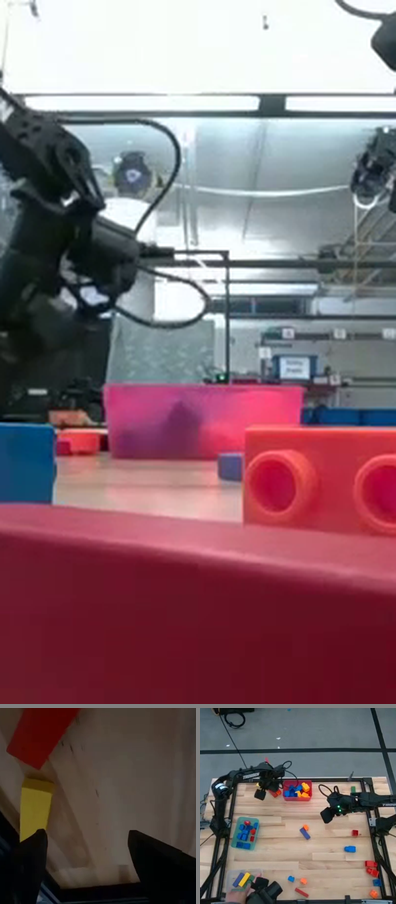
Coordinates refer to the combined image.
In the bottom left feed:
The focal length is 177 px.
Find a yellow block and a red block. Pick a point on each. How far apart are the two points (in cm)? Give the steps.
Yellow block: at (36, 808), depth: about 14.5 cm
Red block: at (41, 732), depth: about 10.2 cm
Gap in the image plane: about 4.6 cm
Depth gap = 14.5 - 10.2 = 4.3 cm
Total distance = sqrt(gap in the image plane^2 + depth gap^2) = sqrt(4.6^2 + 4.3^2) = 6.3 cm
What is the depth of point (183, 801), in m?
0.15
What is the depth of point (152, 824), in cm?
17.2
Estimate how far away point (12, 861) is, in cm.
6.4
